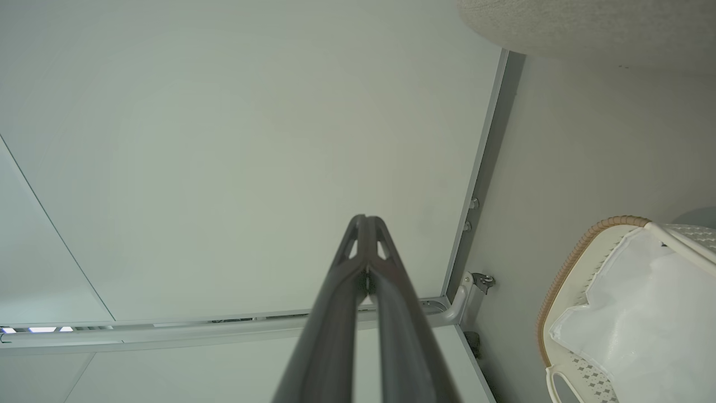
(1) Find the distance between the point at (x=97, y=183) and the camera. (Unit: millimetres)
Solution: 645 mm
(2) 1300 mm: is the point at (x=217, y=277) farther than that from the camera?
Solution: no
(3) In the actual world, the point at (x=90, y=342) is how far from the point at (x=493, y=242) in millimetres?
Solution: 1270 mm
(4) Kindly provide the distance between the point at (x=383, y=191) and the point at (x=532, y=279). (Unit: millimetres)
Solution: 423 mm
